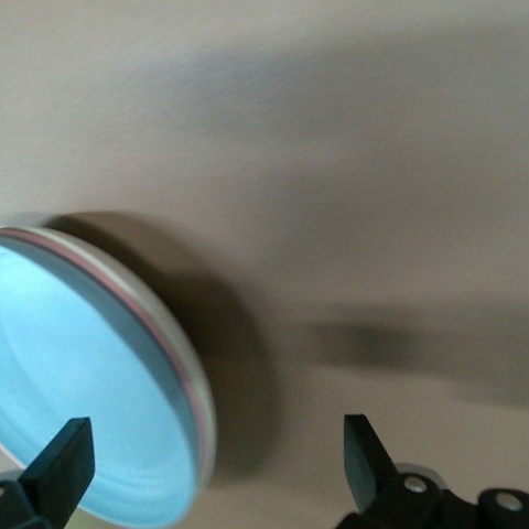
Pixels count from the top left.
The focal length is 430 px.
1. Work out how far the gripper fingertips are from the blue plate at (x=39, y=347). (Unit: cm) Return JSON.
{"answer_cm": 17.1}
